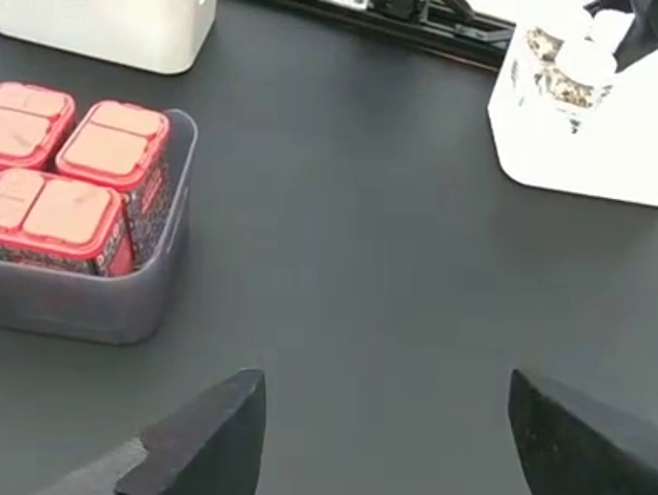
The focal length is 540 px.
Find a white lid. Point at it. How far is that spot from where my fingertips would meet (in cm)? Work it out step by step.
Where the fingertips would meet: at (385, 401), depth ≈ 11.0 cm
White lid: at (585, 61), depth ≈ 42.8 cm
Ahead = object depth - fingertip depth = 42.8 - 11.0 = 31.8 cm
Right of the fingertips ≈ 19.0 cm
Down from the fingertips ≈ -21.5 cm
Total distance = √(ahead² + right² + down²) = √(31.8² + 19.0² + (-21.5)²) = 42.8 cm
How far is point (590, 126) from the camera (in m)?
0.45
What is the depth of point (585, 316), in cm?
42.3
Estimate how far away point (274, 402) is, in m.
0.34
